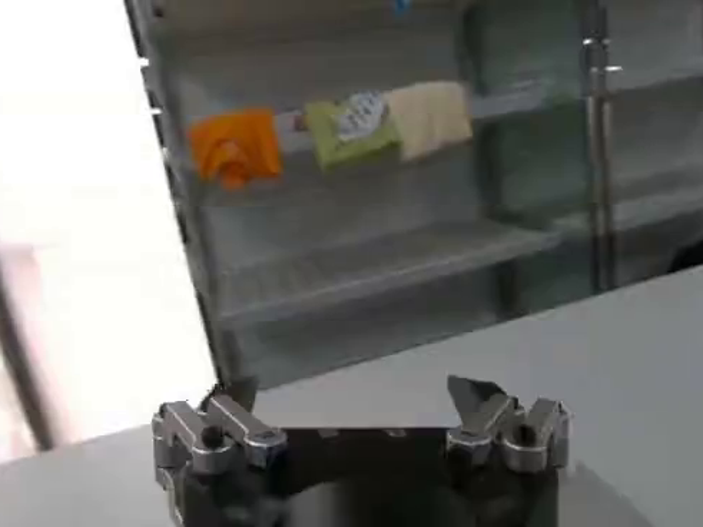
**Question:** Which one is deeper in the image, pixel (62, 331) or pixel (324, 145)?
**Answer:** Pixel (62, 331)

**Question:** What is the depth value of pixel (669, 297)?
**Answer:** 64 centimeters

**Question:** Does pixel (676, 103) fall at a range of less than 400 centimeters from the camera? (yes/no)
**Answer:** Yes

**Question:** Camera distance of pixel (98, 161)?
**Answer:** 145 centimeters

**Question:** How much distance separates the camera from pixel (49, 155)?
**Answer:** 142 centimeters

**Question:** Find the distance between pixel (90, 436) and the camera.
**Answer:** 161 centimeters

